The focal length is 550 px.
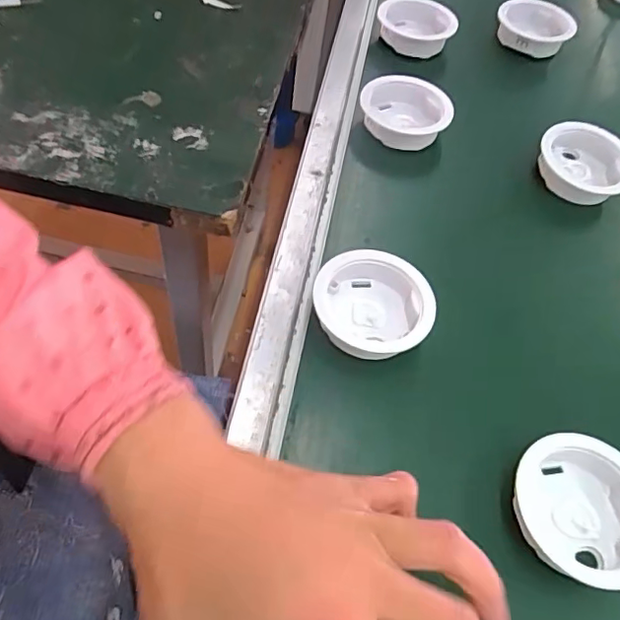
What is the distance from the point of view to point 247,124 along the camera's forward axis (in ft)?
1.54

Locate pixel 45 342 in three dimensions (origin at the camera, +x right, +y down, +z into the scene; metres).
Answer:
(-0.102, 0.012, 0.209)

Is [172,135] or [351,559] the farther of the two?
[172,135]

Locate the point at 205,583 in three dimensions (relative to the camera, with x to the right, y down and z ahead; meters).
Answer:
(-0.036, 0.094, 0.193)

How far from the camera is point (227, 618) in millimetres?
192

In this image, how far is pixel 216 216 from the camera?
0.42m

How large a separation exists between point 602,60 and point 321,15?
1.205 ft

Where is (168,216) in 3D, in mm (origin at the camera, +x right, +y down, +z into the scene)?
(-112, -74, 423)

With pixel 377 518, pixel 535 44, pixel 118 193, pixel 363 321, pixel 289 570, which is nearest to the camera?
pixel 289 570

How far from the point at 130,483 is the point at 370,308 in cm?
19.3

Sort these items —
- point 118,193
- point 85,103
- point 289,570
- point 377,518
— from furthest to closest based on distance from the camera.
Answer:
point 85,103 > point 118,193 > point 377,518 > point 289,570

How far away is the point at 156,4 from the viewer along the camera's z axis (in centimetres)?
53.8

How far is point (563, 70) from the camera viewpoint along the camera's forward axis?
1.844ft

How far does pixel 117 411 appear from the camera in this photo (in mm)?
206

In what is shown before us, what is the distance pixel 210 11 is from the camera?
1.787 feet

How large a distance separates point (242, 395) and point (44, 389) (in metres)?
0.12

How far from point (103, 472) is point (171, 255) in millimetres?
393

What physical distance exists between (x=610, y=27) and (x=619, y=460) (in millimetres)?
556

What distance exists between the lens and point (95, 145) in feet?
1.42

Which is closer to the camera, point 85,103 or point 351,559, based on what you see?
point 351,559

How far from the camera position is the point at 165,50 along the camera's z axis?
0.50m

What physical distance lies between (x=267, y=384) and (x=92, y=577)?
184 millimetres

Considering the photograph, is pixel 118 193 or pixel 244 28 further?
pixel 244 28
